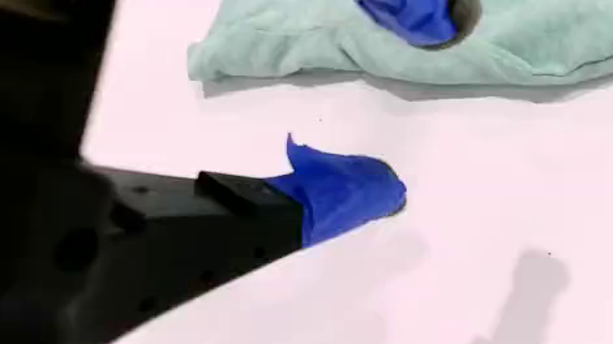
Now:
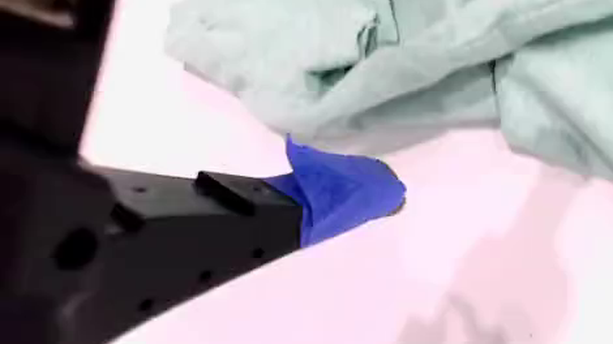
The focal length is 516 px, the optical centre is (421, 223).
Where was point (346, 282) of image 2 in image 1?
[348, 257]
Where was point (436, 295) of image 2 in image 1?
[448, 246]
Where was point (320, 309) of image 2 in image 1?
[315, 290]
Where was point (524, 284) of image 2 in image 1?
[542, 214]
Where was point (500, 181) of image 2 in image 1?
[512, 136]
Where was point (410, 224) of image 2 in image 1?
[421, 190]
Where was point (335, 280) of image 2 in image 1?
[336, 259]
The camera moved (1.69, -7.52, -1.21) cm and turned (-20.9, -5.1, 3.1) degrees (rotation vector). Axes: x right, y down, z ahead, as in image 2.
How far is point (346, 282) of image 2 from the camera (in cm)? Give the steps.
Match in image 1: (348, 257)
Lens distortion: small
Corrected for the turn = (348, 257) rotated by (20.9, 5.1, -3.1) degrees = (390, 67)
Shift in y = 67 - 282 = -215 px
Pixels from centre = 67 - 223 = -156 px
Depth = (focal length × move down - pixels from centre × move ahead) / shift = (516 × (-7.52) - (-156) × (-1.21)) / (-215) = (-3880.32 - 188.76) / (-215) = -4069.08 / (-215) = 18.9 cm
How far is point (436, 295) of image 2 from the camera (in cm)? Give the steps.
Match in image 1: (448, 246)
Lens distortion: small
Corrected for the turn = (448, 246) rotated by (20.9, 5.1, -3.1) degrees = (494, 48)
Shift in y = 48 - 295 = -247 px
Pixels from centre = 48 - 223 = -175 px
Depth = (focal length × move down - pixels from centre × move ahead) / shift = (516 × (-7.52) - (-175) × (-1.21)) / (-247) = (-3880.32 - 211.75) / (-247) = -4092.07 / (-247) = 16.6 cm
